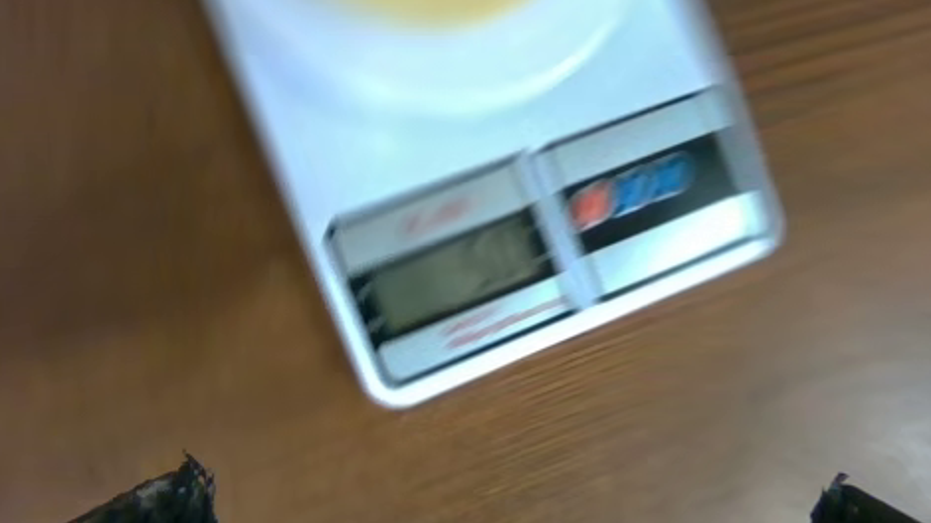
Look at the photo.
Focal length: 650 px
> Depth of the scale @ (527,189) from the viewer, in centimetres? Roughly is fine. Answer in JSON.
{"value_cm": 21}
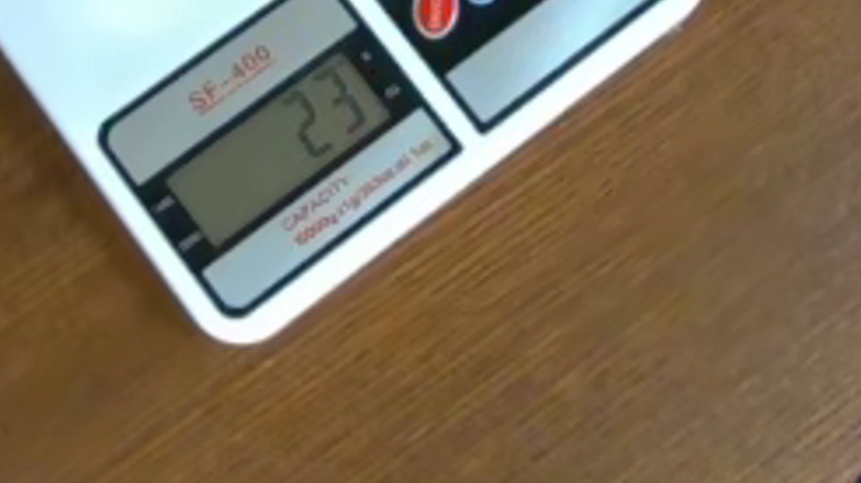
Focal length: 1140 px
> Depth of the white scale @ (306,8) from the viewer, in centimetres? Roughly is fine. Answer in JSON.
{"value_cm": 28}
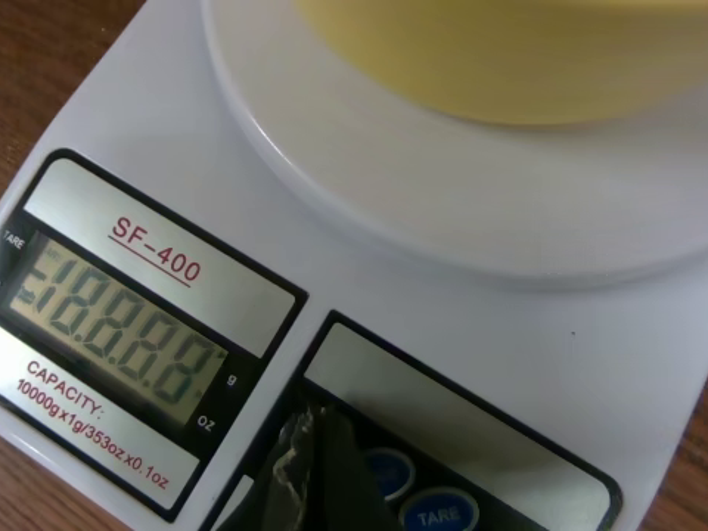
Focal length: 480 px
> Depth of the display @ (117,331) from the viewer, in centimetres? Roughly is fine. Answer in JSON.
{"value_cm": 10}
